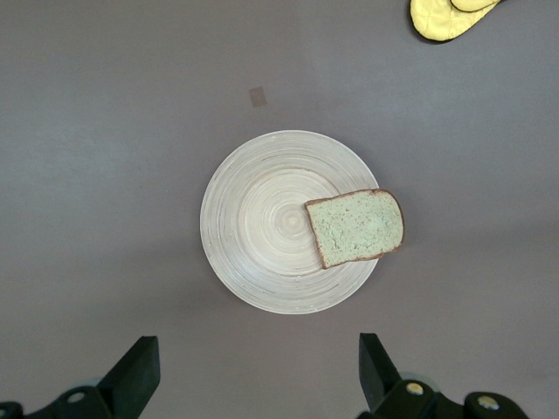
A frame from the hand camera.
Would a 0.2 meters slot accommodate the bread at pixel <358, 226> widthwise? Yes
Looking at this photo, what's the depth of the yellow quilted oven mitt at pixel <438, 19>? Roughly 0.517 meters
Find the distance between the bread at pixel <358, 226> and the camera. Roughly 0.530 meters
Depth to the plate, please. Roughly 0.578 meters
